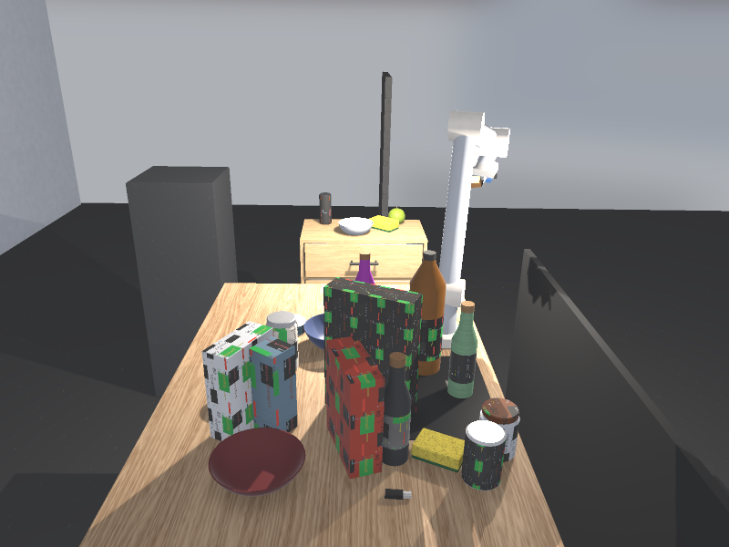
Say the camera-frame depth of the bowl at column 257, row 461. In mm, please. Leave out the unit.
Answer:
1137
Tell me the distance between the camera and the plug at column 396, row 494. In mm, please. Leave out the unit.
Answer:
1051
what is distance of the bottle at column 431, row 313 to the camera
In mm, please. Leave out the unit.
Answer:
1378
